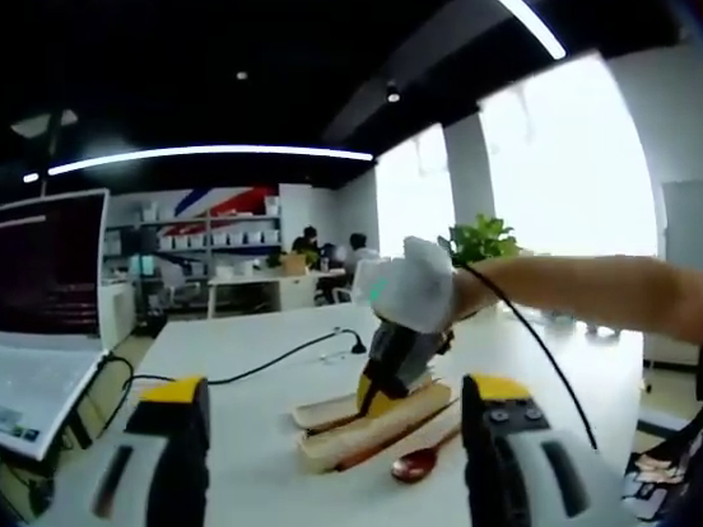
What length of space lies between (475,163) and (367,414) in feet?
10.117

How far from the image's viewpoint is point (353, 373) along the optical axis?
0.493 meters

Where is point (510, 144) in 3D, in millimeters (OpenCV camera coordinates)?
(1692, -1245, 2243)

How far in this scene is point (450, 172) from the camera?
3.025 m

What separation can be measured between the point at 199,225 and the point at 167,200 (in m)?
0.940

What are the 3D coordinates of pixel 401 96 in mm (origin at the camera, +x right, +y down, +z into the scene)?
(621, -1974, 2664)

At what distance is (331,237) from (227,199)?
233.3 centimetres

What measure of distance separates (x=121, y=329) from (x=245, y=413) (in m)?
3.507

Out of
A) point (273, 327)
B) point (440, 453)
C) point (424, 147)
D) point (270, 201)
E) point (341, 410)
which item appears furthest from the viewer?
point (270, 201)

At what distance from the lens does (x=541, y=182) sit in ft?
6.608

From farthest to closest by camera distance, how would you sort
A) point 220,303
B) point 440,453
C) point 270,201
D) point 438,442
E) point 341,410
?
1. point 270,201
2. point 220,303
3. point 341,410
4. point 438,442
5. point 440,453

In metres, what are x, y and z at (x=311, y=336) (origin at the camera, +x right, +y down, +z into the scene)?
(-0.114, 0.211, 0.743)

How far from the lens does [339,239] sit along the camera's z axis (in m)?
5.698

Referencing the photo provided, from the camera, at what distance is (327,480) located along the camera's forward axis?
21.1 centimetres

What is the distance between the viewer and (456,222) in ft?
9.929

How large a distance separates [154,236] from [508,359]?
4.186 metres

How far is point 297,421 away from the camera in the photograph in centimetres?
31.7

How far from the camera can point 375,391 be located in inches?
10.54

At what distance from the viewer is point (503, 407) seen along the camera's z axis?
72 mm

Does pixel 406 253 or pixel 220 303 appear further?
pixel 220 303

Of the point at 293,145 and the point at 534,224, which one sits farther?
the point at 293,145

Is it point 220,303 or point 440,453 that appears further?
point 220,303

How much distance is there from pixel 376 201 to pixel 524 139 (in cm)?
289.5
